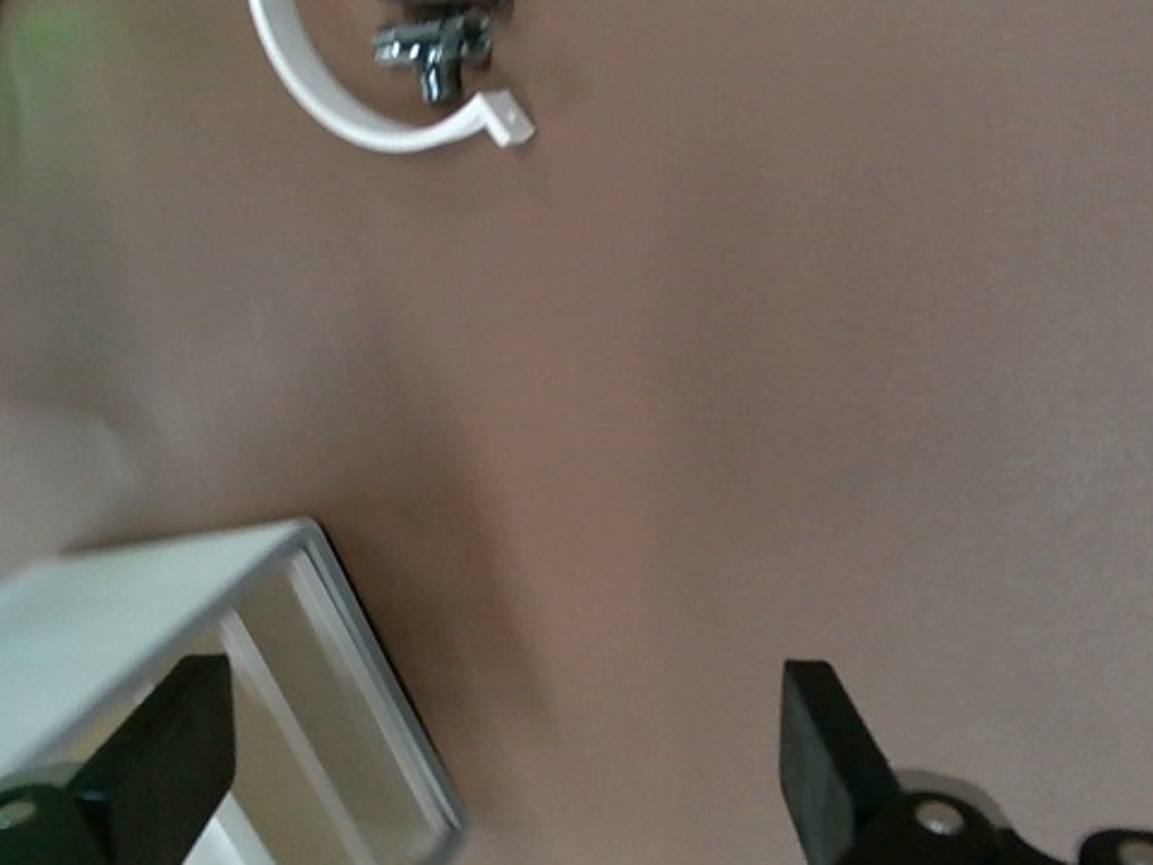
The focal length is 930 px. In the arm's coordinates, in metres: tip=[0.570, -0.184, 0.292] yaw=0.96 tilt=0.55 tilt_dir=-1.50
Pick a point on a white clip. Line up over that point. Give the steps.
White clip: pixel (277, 8)
Where the gripper would land: (827, 247)
Gap right in the image ≈ -0.285 m
Gap up in the image ≈ 0.097 m
Image right, in the arm's axes = (cos(yaw), sin(yaw)) = (cos(0.96), sin(0.96)) = (0.574, 0.819)
Image up, in the arm's axes = (-sin(yaw), cos(yaw)) = (-0.819, 0.574)
Move = gap right × image right + gap up × image up = -0.285 × (0.574, 0.819) + 0.097 × (-0.819, 0.574) = (-0.243, -0.178) m
Goal = tip + move = (0.570, -0.184) + (-0.243, -0.178) = (0.327, -0.362) m
Distance to move = √((-0.243)² + (-0.178)²) = 0.301 m
Lined up before the move (within 0.02 m)? 0.301 ≥ 0.02, so no
